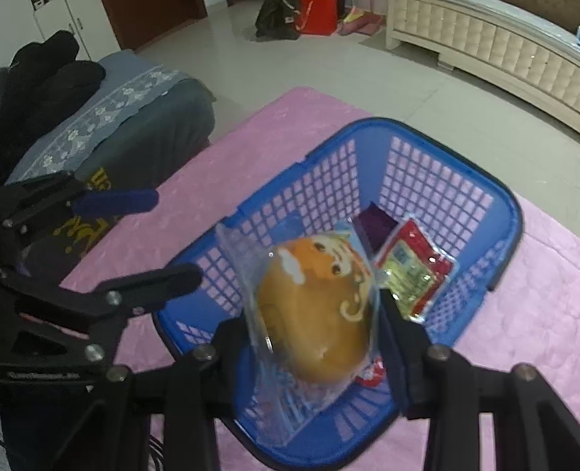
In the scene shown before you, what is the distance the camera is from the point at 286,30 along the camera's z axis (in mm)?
1527

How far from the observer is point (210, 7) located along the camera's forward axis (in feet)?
7.19

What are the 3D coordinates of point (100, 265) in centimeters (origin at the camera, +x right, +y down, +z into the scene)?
(-27.8, 4.7, 38.0)

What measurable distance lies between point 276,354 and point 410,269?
222mm

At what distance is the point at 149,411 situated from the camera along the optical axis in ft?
0.22

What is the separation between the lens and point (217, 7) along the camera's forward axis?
2241mm

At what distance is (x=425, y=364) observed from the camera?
73 millimetres

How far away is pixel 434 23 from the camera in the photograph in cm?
106.5

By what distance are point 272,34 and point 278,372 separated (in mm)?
1960

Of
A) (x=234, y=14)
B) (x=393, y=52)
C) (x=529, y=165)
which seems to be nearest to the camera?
(x=529, y=165)

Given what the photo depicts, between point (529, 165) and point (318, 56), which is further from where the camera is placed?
point (318, 56)

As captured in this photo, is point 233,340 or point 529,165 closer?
point 233,340

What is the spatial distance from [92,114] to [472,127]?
130.9cm

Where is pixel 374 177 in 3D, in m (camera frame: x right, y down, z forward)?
(0.089, -0.061, 0.309)

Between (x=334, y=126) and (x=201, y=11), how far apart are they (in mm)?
2671

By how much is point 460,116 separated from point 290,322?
1.28 metres

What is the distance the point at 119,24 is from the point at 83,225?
226.4 centimetres

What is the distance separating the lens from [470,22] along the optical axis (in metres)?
0.93

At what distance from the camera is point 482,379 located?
0.07m

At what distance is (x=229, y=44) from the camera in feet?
5.58

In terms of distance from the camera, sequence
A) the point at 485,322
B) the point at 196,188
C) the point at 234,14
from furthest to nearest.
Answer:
1. the point at 234,14
2. the point at 196,188
3. the point at 485,322

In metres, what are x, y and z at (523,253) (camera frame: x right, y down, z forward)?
(0.284, 0.028, 0.292)
